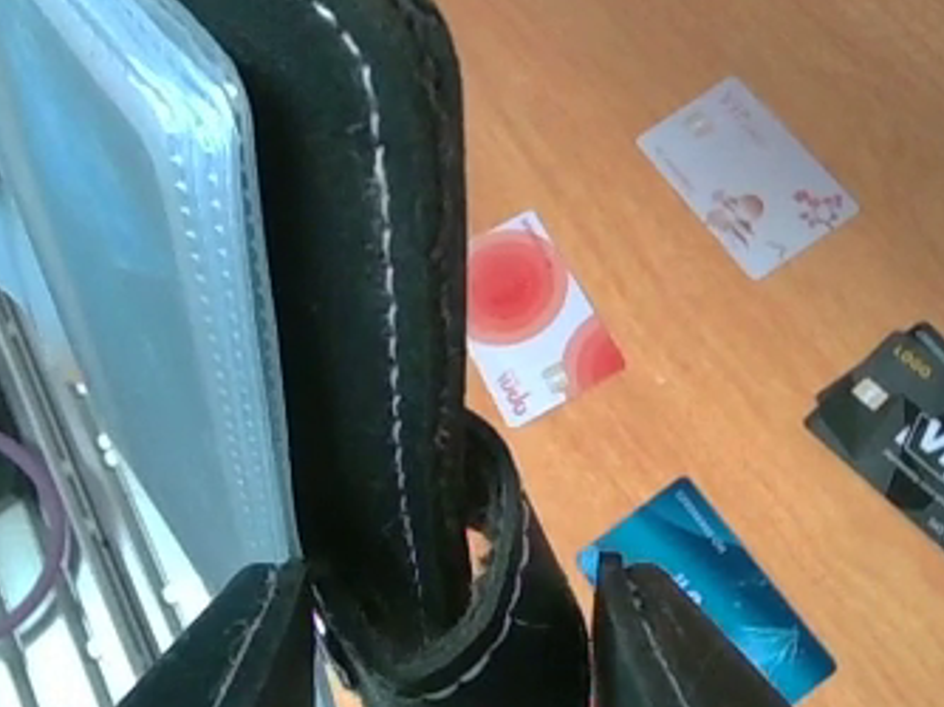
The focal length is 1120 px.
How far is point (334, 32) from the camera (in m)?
0.07
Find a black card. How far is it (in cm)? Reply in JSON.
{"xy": [914, 417], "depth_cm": 41.1}
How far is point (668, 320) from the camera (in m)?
0.45
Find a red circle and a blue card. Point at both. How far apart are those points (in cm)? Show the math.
Red circle: pixel (518, 275), depth ≈ 48.0 cm
Blue card: pixel (674, 533), depth ≈ 41.6 cm
Gap in the image plane ≈ 10.8 cm
Depth gap = 48.0 - 41.6 = 6.4 cm
Total distance = √(gap in the image plane² + depth gap²) = √(10.8² + 6.4²) = 12.6 cm
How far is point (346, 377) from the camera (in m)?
0.09
